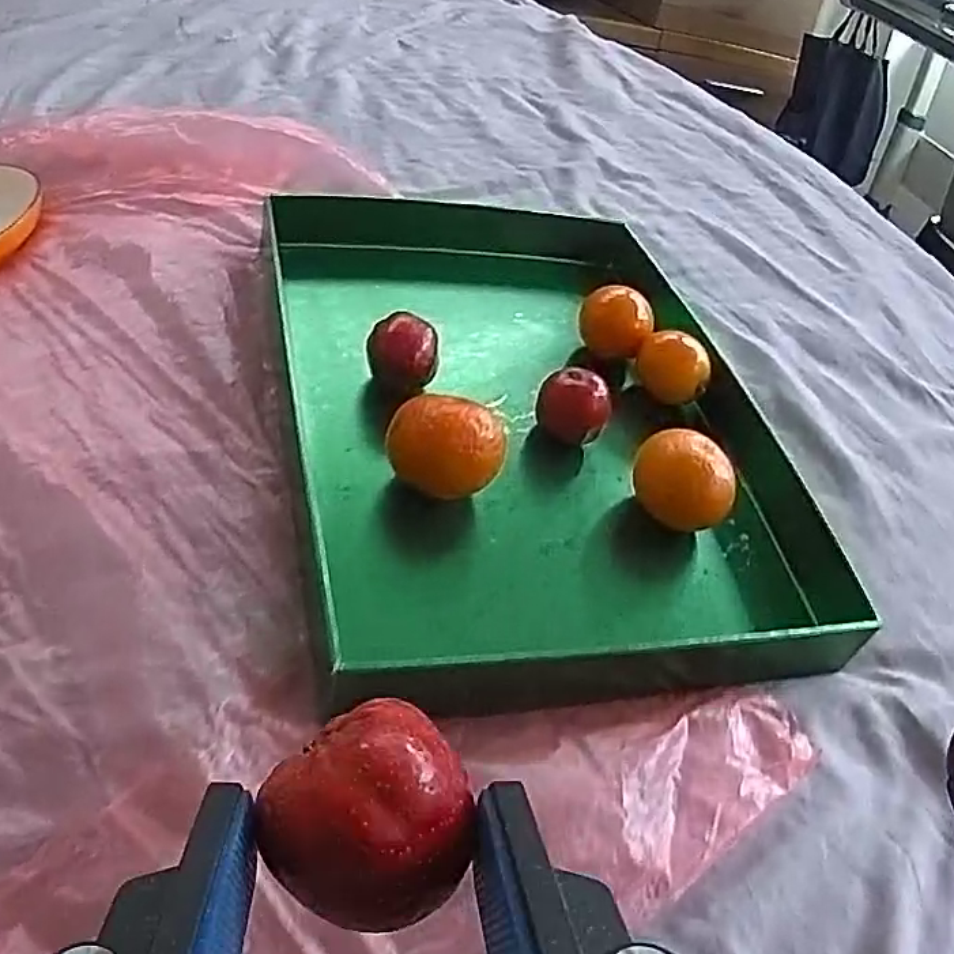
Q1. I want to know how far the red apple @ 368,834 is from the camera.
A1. Close to 10.8 centimeters.

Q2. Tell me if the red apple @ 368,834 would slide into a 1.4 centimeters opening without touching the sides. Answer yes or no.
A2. No.

